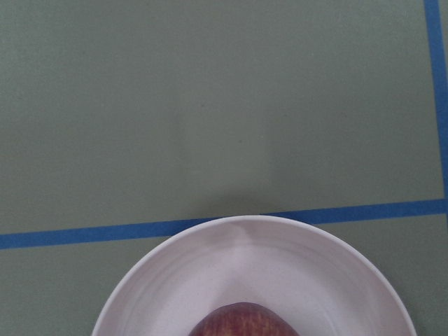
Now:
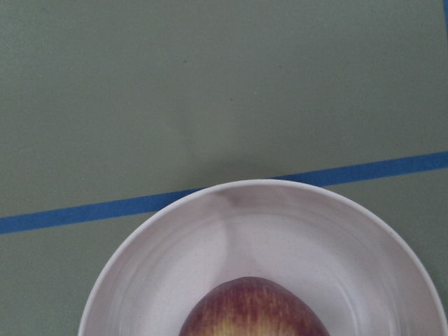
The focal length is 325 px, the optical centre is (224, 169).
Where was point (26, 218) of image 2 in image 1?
[49, 234]
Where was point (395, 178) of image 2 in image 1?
[382, 221]
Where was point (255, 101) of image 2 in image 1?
[261, 144]
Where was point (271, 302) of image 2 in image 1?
[264, 326]
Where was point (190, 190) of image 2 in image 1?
[198, 219]
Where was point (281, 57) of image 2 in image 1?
[287, 107]
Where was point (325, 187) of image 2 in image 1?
[320, 225]
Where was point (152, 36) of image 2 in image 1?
[174, 81]
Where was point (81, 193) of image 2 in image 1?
[100, 215]
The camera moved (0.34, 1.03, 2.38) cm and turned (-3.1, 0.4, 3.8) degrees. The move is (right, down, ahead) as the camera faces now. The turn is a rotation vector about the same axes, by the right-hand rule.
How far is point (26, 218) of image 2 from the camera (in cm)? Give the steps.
Match in image 1: (49, 234)
Lens distortion: small
With the camera's turn undone = (49, 234) rotated by (3.1, -0.4, -3.8) degrees = (52, 228)
Shift in x = 52 − 26 = 26 px
Pixels from centre = 52 − 224 = -172 px
Depth = (focal length × move right − pixels from centre × move ahead) / shift = (325 × 0.34 − (-172) × 2.38) / 26 = (110.5 − (-409.36)) / 26 = 519.86 / 26 = 20.0 cm
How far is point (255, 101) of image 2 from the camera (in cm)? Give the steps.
Match in image 1: (261, 144)
Lens distortion: small
With the camera's turn undone = (261, 144) rotated by (3.1, -0.4, -3.8) degrees = (257, 124)
Shift in y = 124 − 101 = 23 px
Pixels from centre = 124 − 169 = -45 px
Depth = (focal length × move down − pixels from centre × move ahead) / shift = (325 × 1.03 − (-45) × 2.38) / 23 = (334.75 − (-107.1)) / 23 = 441.85 / 23 = 19.2 cm
